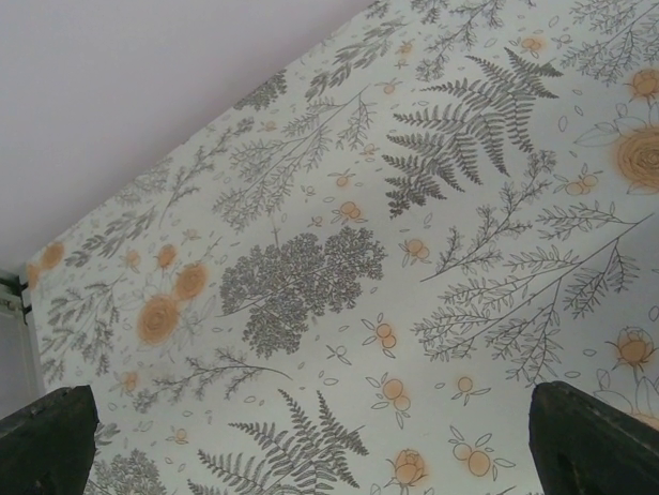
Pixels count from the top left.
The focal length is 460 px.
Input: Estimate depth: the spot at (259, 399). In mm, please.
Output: 316 mm
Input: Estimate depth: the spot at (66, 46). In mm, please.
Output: 330 mm
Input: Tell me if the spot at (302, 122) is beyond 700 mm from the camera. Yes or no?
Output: no
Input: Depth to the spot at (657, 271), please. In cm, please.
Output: 26.8 cm
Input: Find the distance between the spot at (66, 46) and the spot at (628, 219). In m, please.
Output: 0.398 m
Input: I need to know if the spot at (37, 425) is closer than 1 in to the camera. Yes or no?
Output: no
